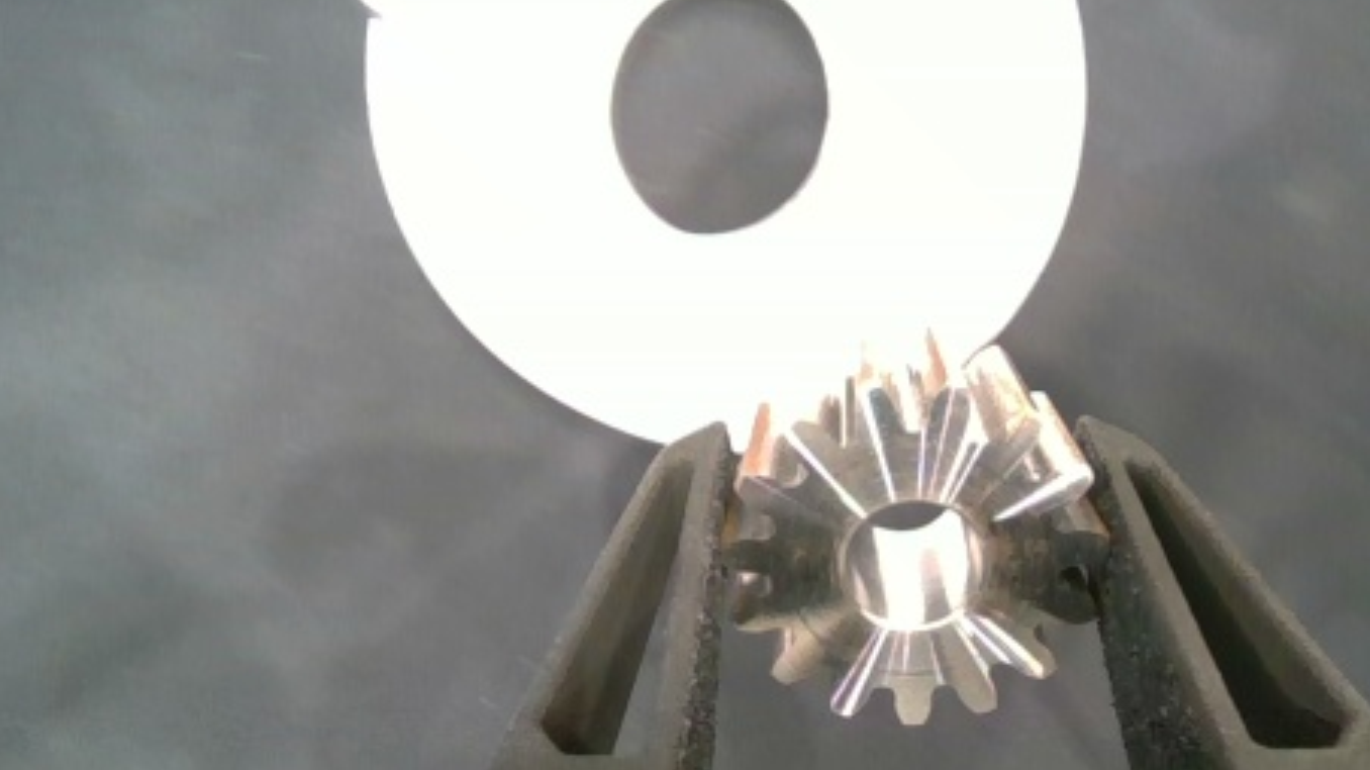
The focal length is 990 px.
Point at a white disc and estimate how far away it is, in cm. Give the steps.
Location: (662, 325)
Edges: (389, 195), (1071, 195)
Apparent span = 1071 - 389 = 682 px
Real span ≈ 14.1 cm
Distance from the camera = focal length × real span / apparent span = 990 × 14.1 / 682 = 20.5 cm
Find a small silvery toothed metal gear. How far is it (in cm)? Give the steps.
Location: (919, 541)
Edges: (739, 626), (1081, 455)
Apparent span = √((1081 - 739)² + (626 - 455)²) = 382 px
Real span ≈ 4.5 cm
Distance from the camera = focal length × real span / apparent span = 990 × 4.5 / 382 = 11.7 cm
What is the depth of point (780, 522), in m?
0.110
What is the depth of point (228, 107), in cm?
21.2
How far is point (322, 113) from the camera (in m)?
0.211
